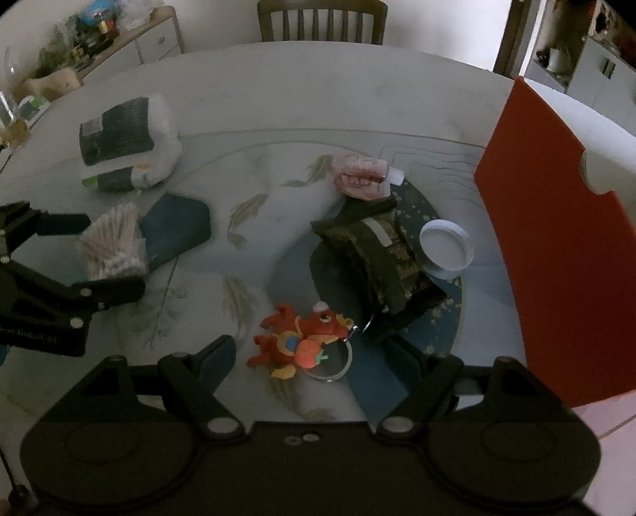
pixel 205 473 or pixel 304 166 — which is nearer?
pixel 205 473

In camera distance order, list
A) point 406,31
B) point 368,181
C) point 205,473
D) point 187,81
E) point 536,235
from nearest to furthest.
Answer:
point 205,473 → point 536,235 → point 368,181 → point 187,81 → point 406,31

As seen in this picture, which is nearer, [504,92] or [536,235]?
[536,235]

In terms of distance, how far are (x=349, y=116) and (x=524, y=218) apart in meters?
0.199

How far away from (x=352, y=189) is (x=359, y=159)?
0.023 metres

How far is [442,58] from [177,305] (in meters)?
0.545

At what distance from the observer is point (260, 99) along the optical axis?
0.297 m

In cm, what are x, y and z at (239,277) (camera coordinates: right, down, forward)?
(-4.6, 0.4, 18.7)

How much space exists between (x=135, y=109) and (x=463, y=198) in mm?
289

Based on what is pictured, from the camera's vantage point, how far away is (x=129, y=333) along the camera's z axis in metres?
0.168

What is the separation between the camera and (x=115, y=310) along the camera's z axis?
0.577 ft

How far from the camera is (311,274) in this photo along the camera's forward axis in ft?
0.613

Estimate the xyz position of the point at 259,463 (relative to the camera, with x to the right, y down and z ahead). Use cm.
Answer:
(-1.0, 3.5, 4.6)

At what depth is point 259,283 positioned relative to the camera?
0.185 m

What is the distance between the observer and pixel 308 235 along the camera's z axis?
0.660 ft

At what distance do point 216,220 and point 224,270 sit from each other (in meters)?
0.045

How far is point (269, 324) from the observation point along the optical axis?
0.164 m

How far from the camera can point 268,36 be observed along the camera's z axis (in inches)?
32.32

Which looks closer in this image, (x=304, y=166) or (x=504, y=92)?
(x=304, y=166)

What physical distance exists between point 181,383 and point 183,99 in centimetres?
37.5

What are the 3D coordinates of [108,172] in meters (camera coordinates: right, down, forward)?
(-0.191, -0.094, 0.219)

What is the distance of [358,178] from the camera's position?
0.669ft

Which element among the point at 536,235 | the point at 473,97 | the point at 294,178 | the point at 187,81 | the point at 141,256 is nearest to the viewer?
the point at 536,235
